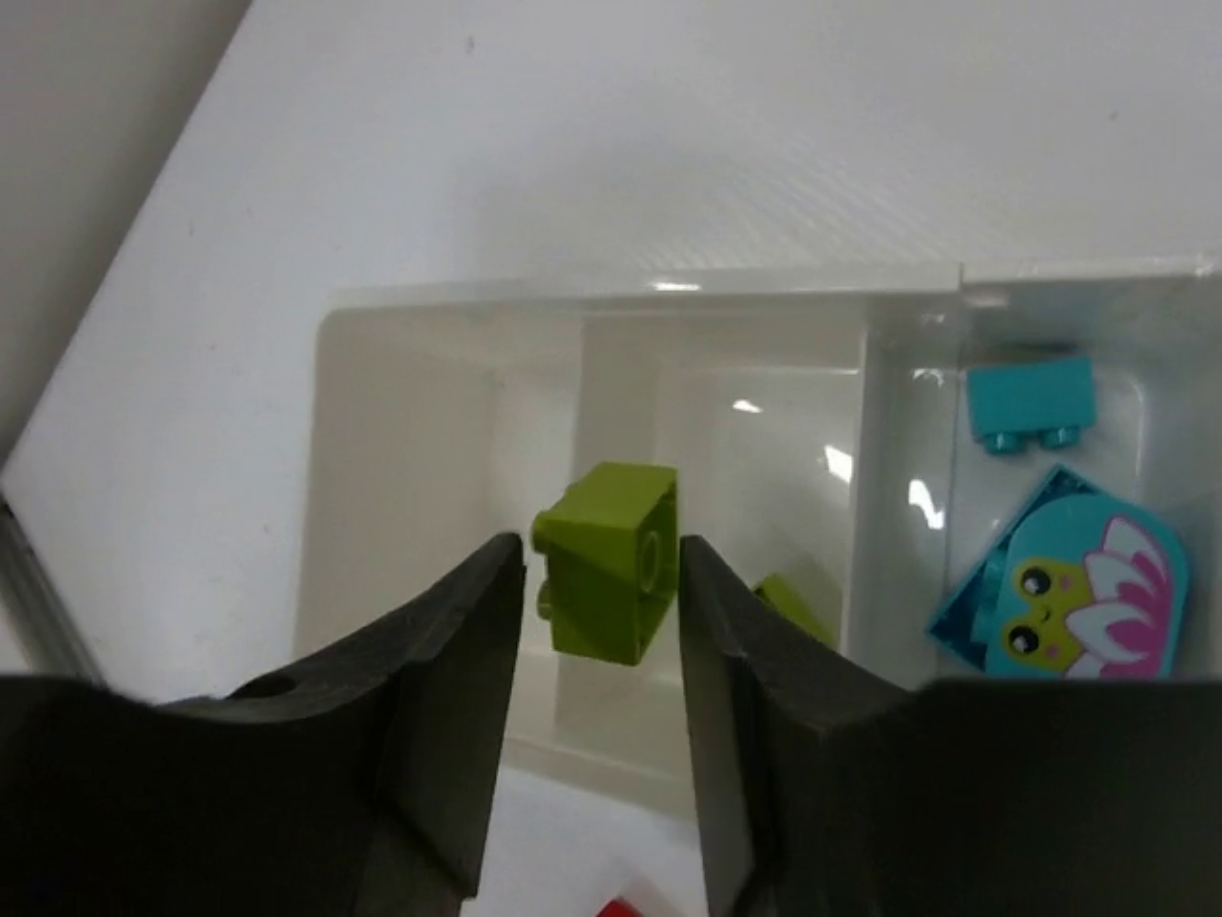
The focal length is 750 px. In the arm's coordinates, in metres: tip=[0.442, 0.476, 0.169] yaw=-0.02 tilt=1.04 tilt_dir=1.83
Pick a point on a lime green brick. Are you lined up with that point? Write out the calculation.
Lime green brick: pixel (608, 539)
Going straight down, the gripper lands at: (598, 549)
Error right in the image ≈ 0.005 m
Error up in the image ≈ 0.002 m
Image right, in the arm's axes = (cos(yaw), sin(yaw)) = (cos(-0.02), sin(-0.02)) = (1.000, -0.020)
Image up, in the arm's axes = (-sin(yaw), cos(yaw)) = (0.020, 1.000)
Move = error right × image right + error up × image up = 0.005 × (1.000, -0.020) + 0.002 × (0.020, 1.000) = (0.005, 0.002) m
New position = tip + move = (0.442, 0.476) + (0.005, 0.002) = (0.447, 0.478) m
Length of the move = √(0.005² + 0.002²) = 0.005 m
Lined up (within 0.02 m)? 0.005 < 0.02, so yes
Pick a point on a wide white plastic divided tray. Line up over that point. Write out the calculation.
Wide white plastic divided tray: pixel (799, 400)
Going straight down, the gripper lands at: (598, 549)
Error right in the image ≈ 0.010 m
Error up in the image ≈ 0.050 m
Image right, in the arm's axes = (cos(yaw), sin(yaw)) = (cos(-0.02), sin(-0.02)) = (1.000, -0.020)
Image up, in the arm's axes = (-sin(yaw), cos(yaw)) = (0.020, 1.000)
Move = error right × image right + error up × image up = 0.010 × (1.000, -0.020) + 0.050 × (0.020, 1.000) = (0.011, 0.050) m
New position = tip + move = (0.442, 0.476) + (0.011, 0.050) = (0.453, 0.526) m
Length of the move = √(0.011² + 0.050²) = 0.051 m
Lined up to begin with (within 0.02 m)? 0.051 ≥ 0.02, so no
